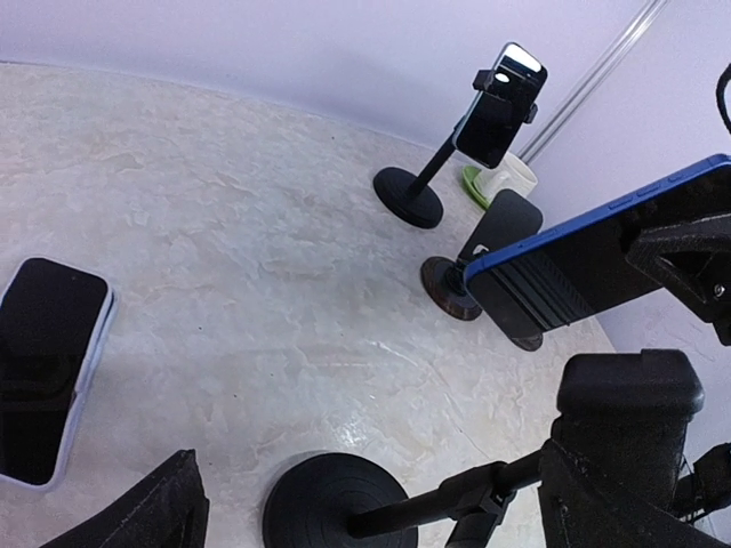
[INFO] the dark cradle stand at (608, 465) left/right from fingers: 0.055 metres right
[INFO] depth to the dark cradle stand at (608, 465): 0.075 metres
